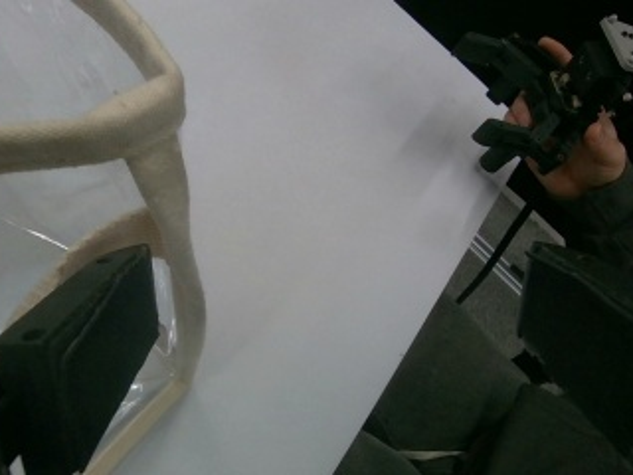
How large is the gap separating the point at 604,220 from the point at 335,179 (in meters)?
0.269

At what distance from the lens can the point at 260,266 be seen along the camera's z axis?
31.2 centimetres

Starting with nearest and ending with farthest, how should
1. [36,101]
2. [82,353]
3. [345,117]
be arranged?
[82,353], [36,101], [345,117]

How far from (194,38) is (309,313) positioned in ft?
0.875

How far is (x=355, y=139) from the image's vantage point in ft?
1.381

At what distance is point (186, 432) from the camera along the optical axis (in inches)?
9.55

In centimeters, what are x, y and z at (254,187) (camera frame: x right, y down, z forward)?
(-5.0, -4.0, 34.1)

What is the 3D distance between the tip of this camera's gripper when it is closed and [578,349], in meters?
0.057

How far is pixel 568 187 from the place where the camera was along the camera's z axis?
0.433 meters

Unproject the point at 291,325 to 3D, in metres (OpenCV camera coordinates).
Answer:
(-0.018, 0.062, 0.302)

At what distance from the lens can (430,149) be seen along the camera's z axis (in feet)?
1.530

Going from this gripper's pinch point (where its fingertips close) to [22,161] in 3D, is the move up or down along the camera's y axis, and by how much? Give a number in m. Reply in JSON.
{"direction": "up", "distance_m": 0.019}

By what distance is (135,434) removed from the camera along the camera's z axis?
0.222m

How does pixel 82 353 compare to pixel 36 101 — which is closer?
pixel 82 353

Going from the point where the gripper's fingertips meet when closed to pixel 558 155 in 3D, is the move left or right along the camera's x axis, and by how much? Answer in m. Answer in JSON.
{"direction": "right", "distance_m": 0.190}

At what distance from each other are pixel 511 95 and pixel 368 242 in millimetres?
203

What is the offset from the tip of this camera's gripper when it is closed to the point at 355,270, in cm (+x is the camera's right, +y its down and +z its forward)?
(2.7, 1.9, 23.6)

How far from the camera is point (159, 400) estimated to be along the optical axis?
9.17 inches

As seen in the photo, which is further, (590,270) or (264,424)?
(264,424)

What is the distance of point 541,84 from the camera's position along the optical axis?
391 mm

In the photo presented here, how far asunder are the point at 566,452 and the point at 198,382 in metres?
0.345

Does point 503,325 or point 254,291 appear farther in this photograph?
point 503,325

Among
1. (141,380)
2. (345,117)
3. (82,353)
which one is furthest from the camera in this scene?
(345,117)

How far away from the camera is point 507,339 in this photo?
1354 millimetres

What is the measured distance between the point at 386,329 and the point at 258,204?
14.0 cm

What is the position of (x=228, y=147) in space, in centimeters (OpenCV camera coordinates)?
(-7.2, -7.3, 34.7)

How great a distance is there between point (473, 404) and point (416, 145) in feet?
0.983
